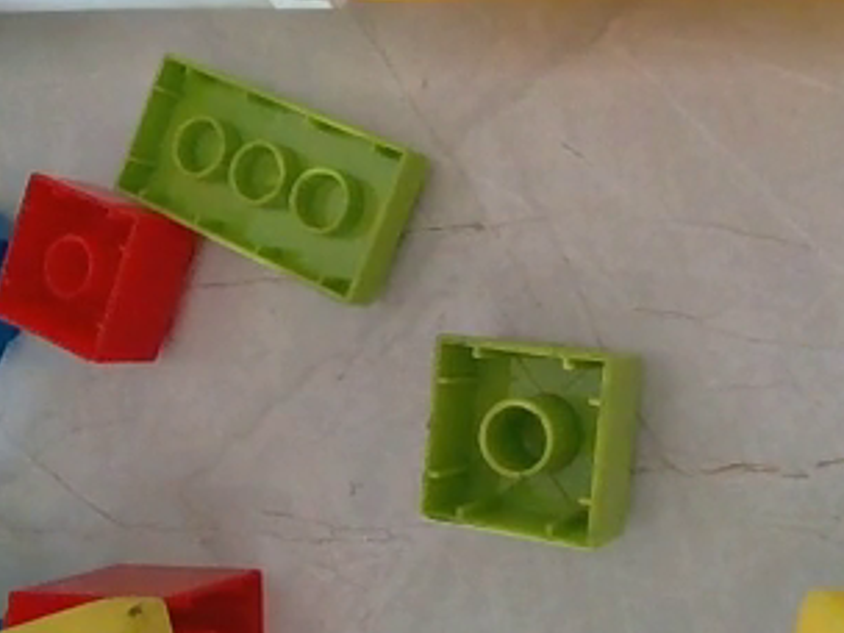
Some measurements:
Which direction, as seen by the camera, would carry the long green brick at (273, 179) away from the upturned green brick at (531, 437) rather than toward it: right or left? left
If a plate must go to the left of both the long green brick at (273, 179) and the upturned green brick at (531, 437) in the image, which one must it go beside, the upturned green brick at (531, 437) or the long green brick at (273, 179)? the long green brick
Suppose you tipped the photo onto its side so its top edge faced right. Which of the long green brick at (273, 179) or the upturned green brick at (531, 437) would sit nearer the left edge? the upturned green brick
